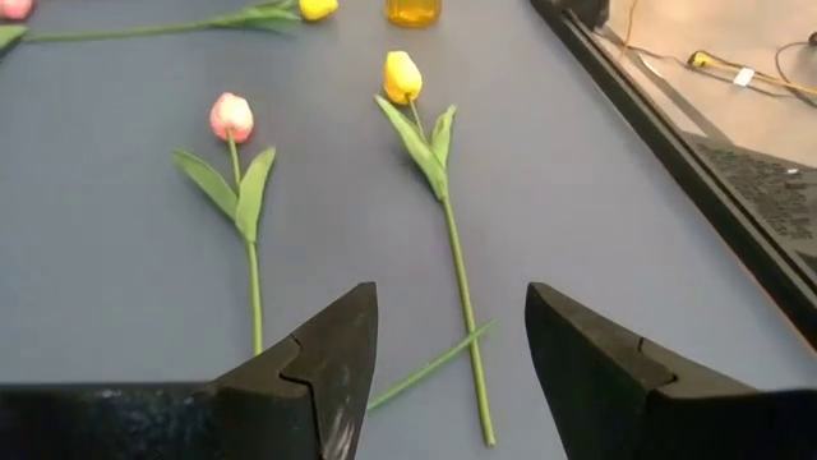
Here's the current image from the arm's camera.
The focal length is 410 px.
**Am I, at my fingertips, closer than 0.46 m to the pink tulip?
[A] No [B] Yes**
[B]

